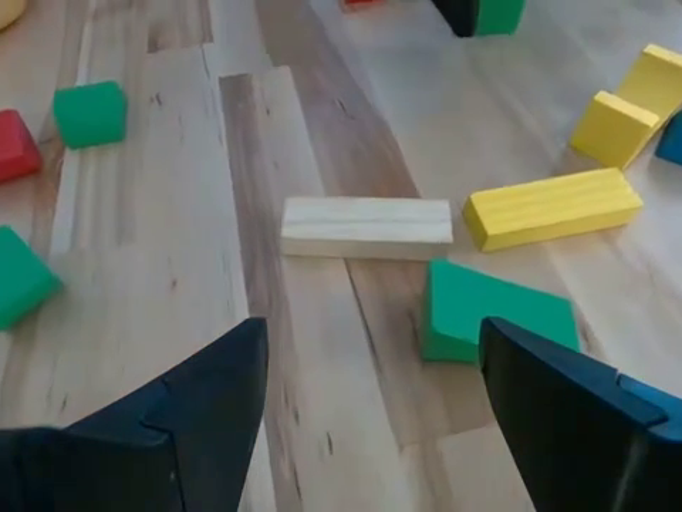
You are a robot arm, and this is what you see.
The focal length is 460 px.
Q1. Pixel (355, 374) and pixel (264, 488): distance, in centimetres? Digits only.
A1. 5.0

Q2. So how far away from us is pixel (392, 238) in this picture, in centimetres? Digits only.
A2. 19.4

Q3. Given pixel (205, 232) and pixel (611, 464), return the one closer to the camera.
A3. pixel (611, 464)

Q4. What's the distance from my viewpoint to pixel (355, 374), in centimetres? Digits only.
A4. 17.6

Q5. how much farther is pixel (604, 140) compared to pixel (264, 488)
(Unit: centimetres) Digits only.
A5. 7.0

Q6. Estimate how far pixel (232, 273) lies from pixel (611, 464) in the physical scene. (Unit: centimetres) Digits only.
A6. 16.4

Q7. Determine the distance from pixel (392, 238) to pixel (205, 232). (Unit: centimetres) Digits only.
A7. 8.7

